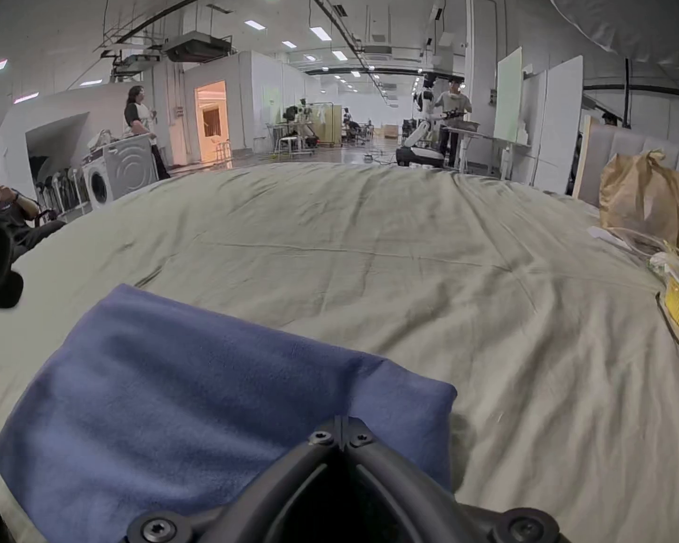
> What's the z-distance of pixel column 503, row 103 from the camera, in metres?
Roughly 3.05 metres
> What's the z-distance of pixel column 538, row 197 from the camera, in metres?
Roughly 0.66 metres
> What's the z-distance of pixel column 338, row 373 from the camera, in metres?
Roughly 0.14 metres
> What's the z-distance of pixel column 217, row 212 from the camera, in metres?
Roughly 0.45 metres
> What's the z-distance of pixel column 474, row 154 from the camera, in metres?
Roughly 4.46 metres
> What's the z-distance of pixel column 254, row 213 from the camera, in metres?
Roughly 0.43 metres
